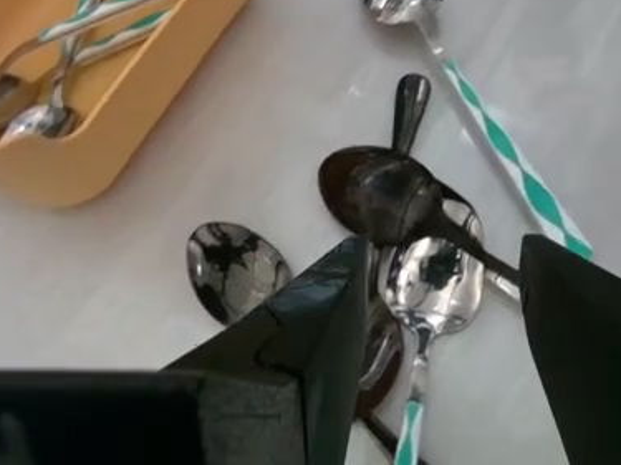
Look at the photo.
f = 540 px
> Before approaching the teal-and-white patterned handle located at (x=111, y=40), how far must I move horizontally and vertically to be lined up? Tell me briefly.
165 mm left and 23 mm up.
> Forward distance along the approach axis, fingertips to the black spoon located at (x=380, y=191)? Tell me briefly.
Roughly 142 mm.
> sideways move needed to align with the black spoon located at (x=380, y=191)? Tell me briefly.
About 14 mm left.
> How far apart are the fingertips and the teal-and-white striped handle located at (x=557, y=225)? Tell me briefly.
Looks like 157 mm.
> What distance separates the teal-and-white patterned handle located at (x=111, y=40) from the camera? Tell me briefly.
299 mm or so.
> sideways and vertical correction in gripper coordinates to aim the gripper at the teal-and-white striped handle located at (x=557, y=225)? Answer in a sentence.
It's 69 mm right and 54 mm down in the gripper's frame.
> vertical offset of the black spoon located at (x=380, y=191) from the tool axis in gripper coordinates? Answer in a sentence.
The gripper's vertical error to the black spoon located at (x=380, y=191), expressed in its own frame, is 41 mm down.
